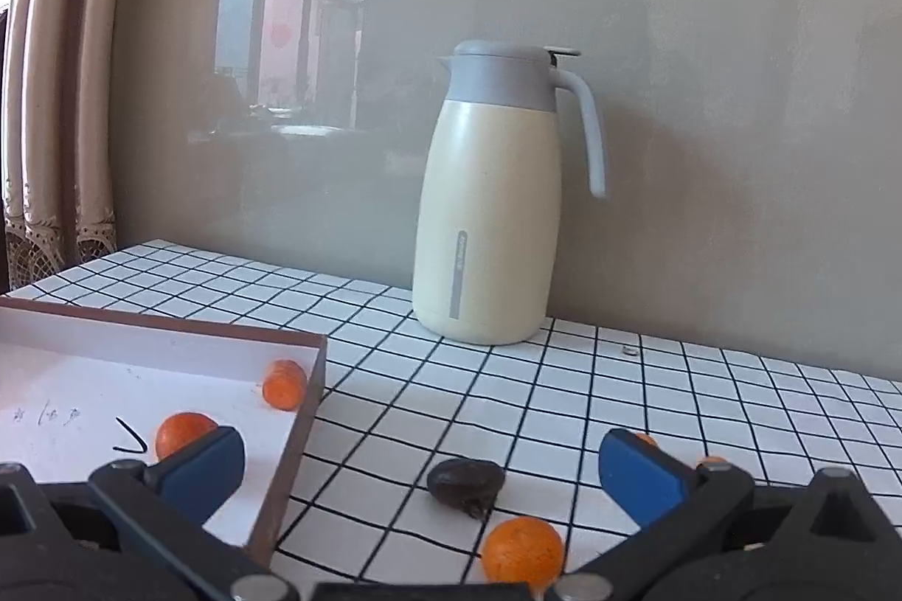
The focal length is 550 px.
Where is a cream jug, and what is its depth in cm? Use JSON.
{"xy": [496, 200], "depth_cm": 45.7}
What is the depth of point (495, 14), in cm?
53.1
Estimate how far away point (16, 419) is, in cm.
30.3
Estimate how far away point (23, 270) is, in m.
0.68
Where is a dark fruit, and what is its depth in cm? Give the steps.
Location: (465, 486)
Edges: (432, 467), (497, 496)
Size in pixels = sqrt((497 - 432)**2 + (496 - 467)**2) = 71 px
True size ~ 4.0 cm
Depth = focal length * true size / size in pixels = 550 * 4.0 / 71 = 31.0 cm
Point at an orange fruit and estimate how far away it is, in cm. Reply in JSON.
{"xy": [522, 551], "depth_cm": 22.9}
